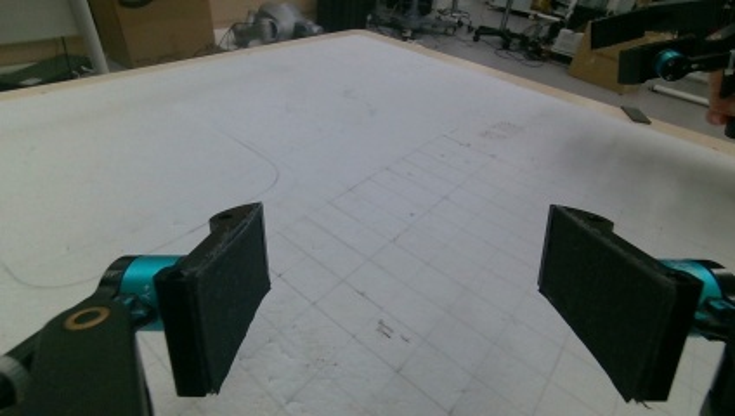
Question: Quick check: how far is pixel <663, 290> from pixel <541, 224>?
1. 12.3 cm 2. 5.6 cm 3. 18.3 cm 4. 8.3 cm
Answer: 3

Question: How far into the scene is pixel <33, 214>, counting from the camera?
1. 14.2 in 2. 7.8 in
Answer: 2

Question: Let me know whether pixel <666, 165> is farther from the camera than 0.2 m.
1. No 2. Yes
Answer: 2

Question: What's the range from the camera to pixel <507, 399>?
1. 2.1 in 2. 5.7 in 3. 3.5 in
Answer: 2

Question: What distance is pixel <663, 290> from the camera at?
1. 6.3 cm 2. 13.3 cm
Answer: 1

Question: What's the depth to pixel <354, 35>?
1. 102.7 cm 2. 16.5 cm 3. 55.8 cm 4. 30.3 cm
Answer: 3

